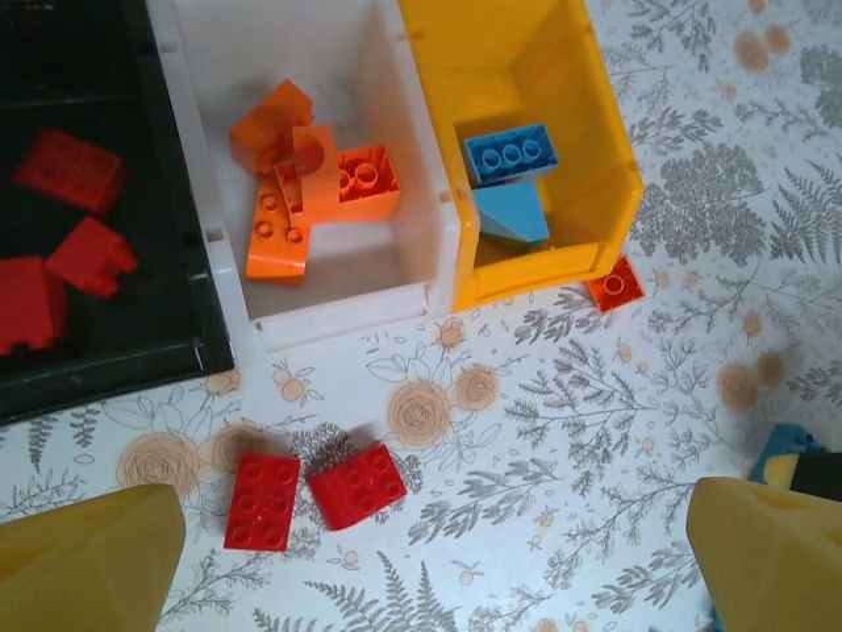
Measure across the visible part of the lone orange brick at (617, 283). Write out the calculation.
Physical size ≈ 3.2 cm
Edges: (590, 297), (634, 276)
Size in pixels = √((634 - 590)² + (297 - 276)²) = 49 px
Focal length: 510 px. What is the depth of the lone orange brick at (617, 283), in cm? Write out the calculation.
Depth = focal length · physical size / size in pixels = 510 · 3.2 / 49 = 33.3 cm
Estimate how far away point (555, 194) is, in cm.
35.7
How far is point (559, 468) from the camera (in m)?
0.34
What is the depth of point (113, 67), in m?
0.26
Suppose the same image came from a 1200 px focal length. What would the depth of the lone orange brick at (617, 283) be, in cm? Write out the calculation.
Depth = focal length · physical size / size in pixels = 1200 · 3.2 / 49 = 78.4 cm
